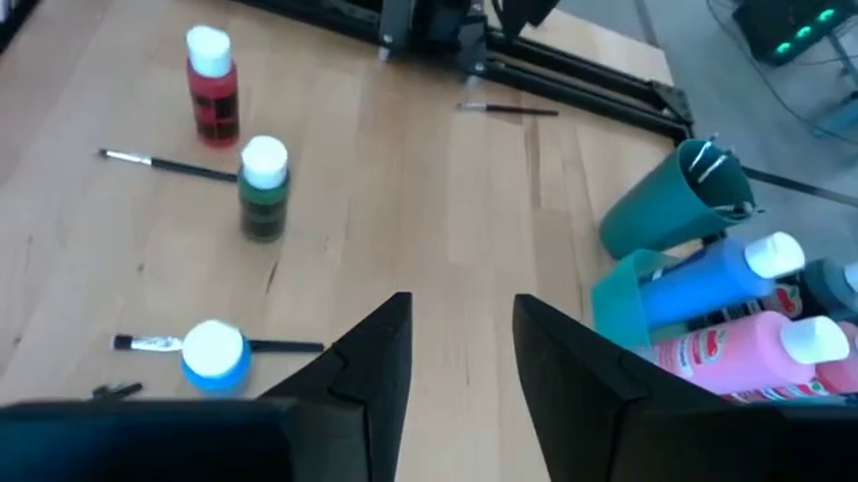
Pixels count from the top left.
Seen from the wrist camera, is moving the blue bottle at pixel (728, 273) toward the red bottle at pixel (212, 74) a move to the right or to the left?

left

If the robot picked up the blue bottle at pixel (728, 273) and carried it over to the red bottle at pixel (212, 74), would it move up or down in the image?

up

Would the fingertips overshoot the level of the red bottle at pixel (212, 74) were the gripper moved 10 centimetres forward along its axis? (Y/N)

N

